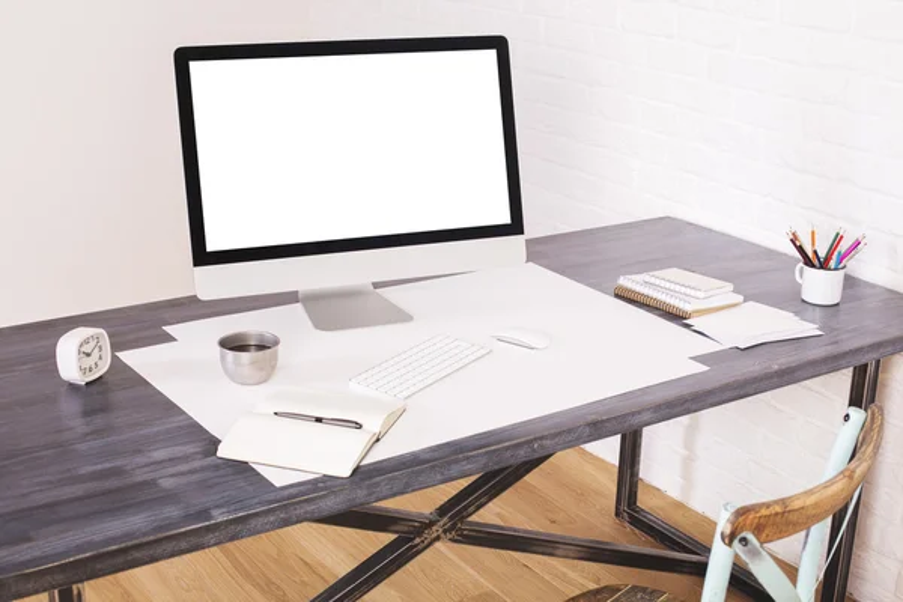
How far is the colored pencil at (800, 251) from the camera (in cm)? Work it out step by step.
Edges: (789, 230), (812, 267)
Real size across the view ≈ 7.8 cm
Apparent size = √((812 - 789)² + (267 - 230)²) = 44 px
Focal length ≈ 1170 px
Depth = focal length × real size / apparent size = 1170 × 7.8 / 44 = 207.4 cm
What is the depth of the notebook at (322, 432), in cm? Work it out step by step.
Edges: (217, 454), (405, 405)
Real size across the view ≈ 25.8 cm
Apparent size = √((405 - 217)² + (454 - 405)²) = 194 px
Depth = focal length × real size / apparent size = 1170 × 25.8 / 194 = 155.6 cm
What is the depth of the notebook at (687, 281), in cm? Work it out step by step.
Edges: (649, 271), (726, 293)
Real size across the view ≈ 14.4 cm
Apparent size = √((726 - 649)² + (293 - 271)²) = 80 px
Depth = focal length × real size / apparent size = 1170 × 14.4 / 80 = 210.6 cm
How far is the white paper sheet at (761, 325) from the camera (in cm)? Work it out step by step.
Edges: (684, 321), (822, 332)
Real size across the view ≈ 23.5 cm
Apparent size = √((822 - 684)² + (332 - 321)²) = 138 px
Depth = focal length × real size / apparent size = 1170 × 23.5 / 138 = 199.2 cm
